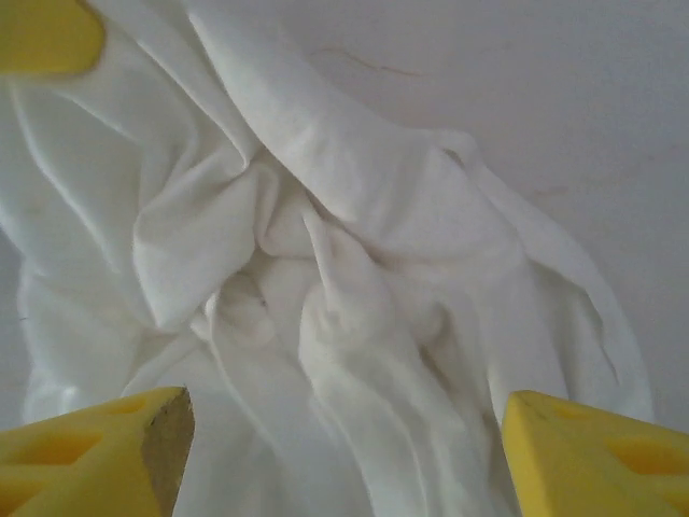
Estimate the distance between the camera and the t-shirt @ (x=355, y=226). 171 mm, roughly.
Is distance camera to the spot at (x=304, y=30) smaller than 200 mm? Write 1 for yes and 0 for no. 0
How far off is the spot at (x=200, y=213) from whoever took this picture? Close to 175 mm.
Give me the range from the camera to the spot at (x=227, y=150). 170 mm, roughly.
